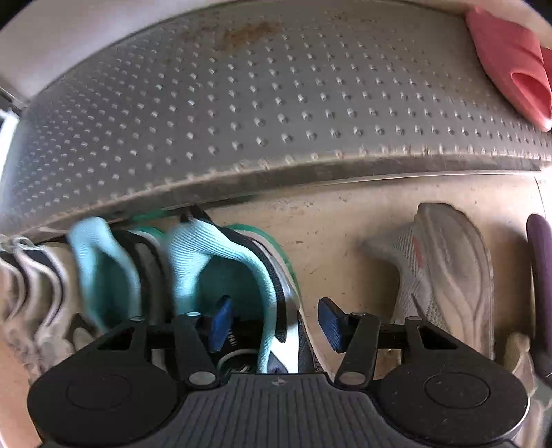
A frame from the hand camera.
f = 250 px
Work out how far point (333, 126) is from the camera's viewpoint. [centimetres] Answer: About 20.9 cm.
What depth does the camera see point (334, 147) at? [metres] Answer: About 0.206 m.
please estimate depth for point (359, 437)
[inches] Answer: About 1.5 in.
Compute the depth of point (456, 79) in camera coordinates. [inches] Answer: About 8.3 in.
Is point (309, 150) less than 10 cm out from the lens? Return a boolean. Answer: False
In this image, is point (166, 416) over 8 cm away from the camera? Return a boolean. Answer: False
